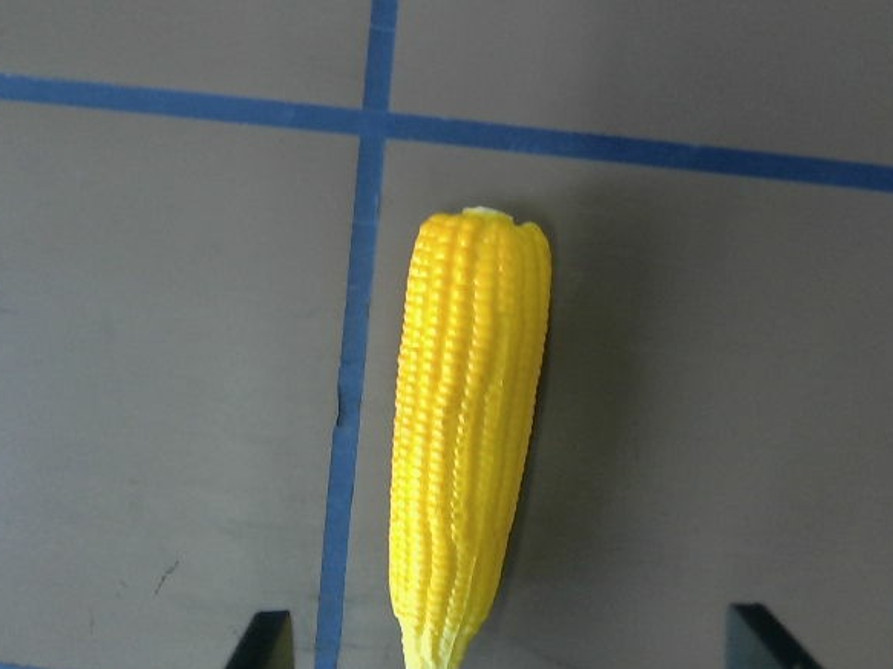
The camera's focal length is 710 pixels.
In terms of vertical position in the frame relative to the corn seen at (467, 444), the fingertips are further down.
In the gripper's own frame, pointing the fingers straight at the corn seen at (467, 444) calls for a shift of 0.6 cm to the left and 2.3 cm up.
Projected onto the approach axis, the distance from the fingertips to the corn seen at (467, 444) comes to 8.7 cm.
